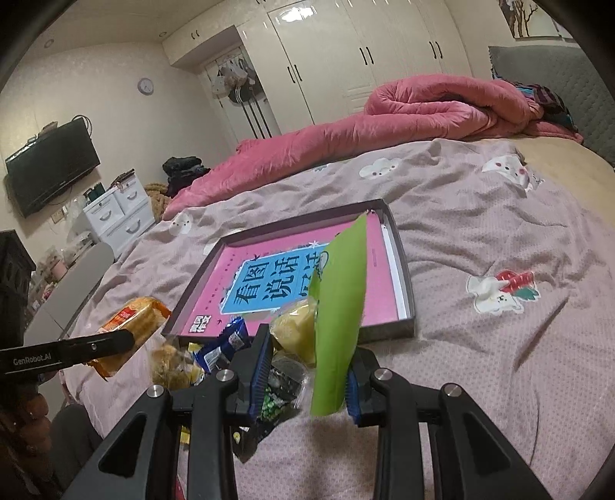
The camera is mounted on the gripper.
Q1. Is the spot at pixel 467,263 less than 10 centimeters away from where the picture was taken? Return a boolean.
A1. False

Q2. Now find how far the spot at pixel 197,294 is from the spot at pixel 378,79. (in cm)
A2. Close to 261.7 centimeters.

Q3. Find the depth of the spot at pixel 142,287. (in cm)
A3. About 43.6 centimeters.

Q4. farther from camera: the spot at pixel 276,133 or the spot at pixel 177,137?
A4. Probably the spot at pixel 276,133.

Q5. Camera-to-spot at pixel 378,79 range in cm?
A5. About 176.0 centimeters.

